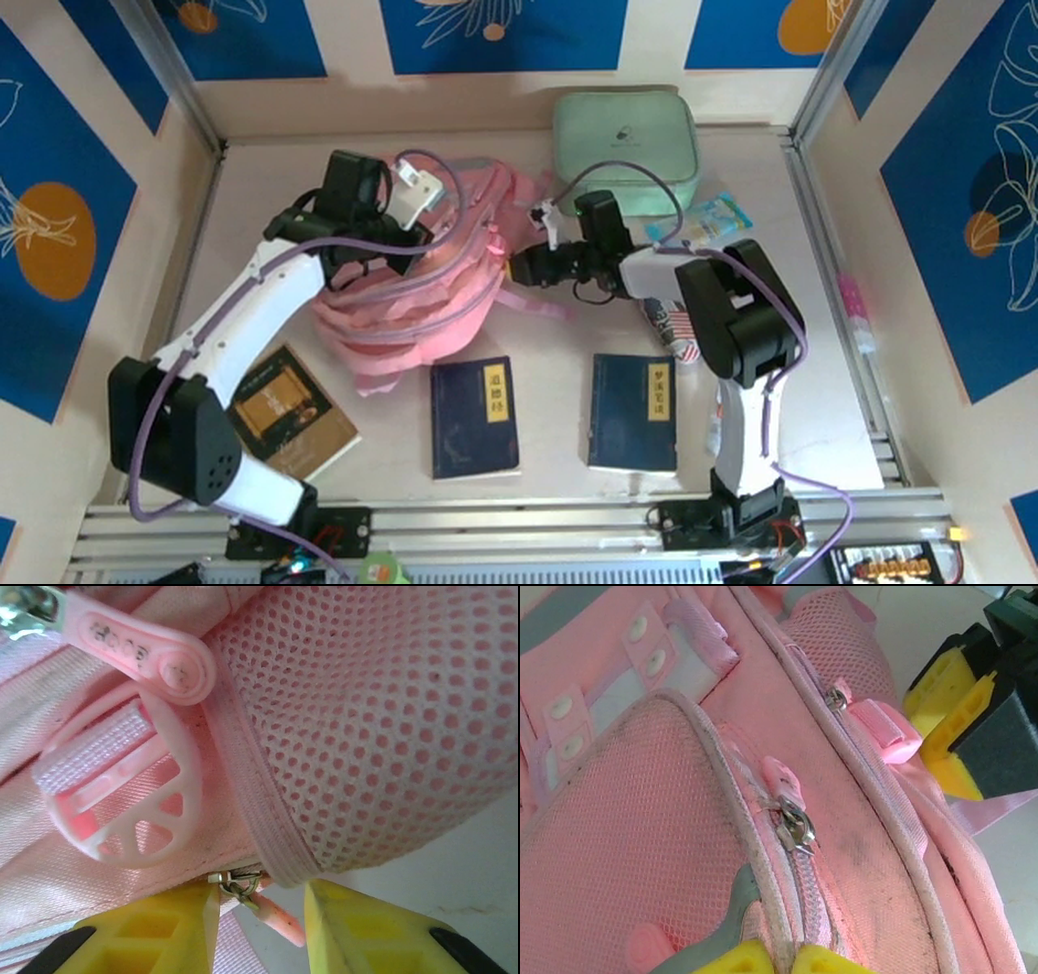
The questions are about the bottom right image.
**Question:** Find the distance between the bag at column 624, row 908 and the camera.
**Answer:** 15.3 centimeters

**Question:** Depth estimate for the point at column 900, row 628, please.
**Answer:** 34.7 centimeters

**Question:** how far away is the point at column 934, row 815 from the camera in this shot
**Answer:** 18.0 centimeters

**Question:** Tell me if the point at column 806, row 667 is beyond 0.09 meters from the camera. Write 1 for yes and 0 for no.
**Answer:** 1

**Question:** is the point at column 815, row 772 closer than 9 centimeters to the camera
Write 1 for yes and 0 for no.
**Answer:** 0

